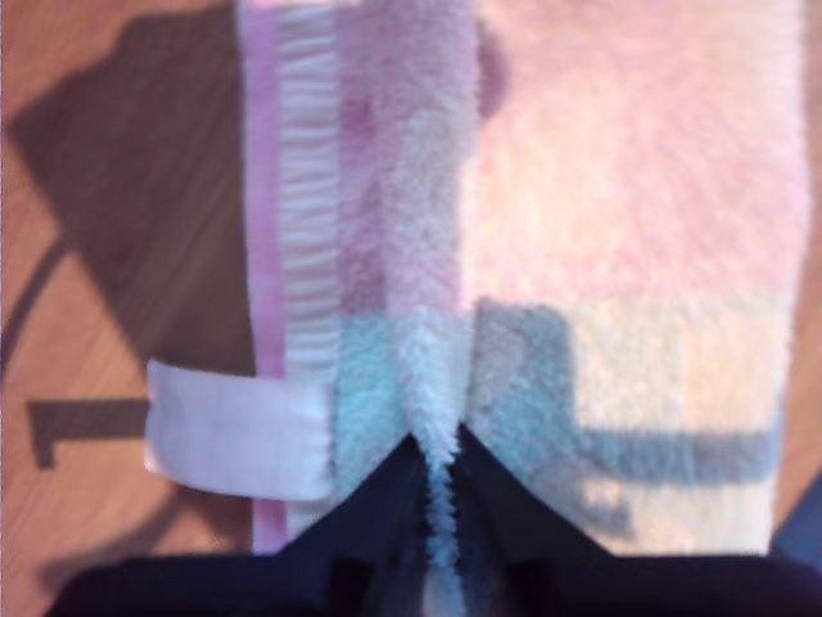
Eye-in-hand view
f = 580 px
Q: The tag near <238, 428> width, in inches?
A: about 1.2 inches
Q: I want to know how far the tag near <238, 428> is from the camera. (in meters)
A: about 0.149 meters
